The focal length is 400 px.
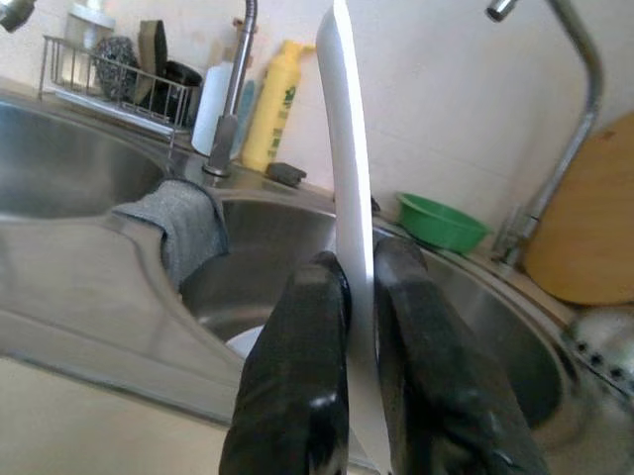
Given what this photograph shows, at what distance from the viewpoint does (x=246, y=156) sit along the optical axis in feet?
1.940

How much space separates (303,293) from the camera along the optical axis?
7.2 cm

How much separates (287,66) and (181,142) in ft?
0.610

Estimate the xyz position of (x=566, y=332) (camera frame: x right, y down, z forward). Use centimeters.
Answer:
(25.0, 10.3, 39.9)

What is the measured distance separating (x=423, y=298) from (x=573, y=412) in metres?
0.286

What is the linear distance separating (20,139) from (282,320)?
60.5 cm

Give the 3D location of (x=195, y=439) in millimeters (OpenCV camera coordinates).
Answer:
(-45, 77, 145)

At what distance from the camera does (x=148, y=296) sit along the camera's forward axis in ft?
0.746

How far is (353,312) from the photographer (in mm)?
88

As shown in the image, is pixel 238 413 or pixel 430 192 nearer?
pixel 238 413

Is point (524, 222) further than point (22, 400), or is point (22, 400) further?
point (524, 222)

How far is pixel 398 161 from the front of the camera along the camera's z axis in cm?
63.8

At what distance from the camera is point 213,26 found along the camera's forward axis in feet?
1.904

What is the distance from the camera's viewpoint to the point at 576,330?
38.6 cm

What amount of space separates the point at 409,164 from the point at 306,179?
167mm

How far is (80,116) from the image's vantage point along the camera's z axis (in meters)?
0.542

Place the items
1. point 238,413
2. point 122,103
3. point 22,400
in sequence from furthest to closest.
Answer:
point 122,103 > point 22,400 > point 238,413

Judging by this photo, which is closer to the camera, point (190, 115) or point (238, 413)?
point (238, 413)

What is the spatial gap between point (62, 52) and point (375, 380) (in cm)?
65.6

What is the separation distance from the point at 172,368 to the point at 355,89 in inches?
5.75

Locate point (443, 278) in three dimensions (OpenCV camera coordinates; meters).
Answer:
(0.166, 0.063, 0.526)

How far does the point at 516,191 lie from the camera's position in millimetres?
648

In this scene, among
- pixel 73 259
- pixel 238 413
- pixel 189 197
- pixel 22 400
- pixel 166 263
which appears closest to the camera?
pixel 238 413
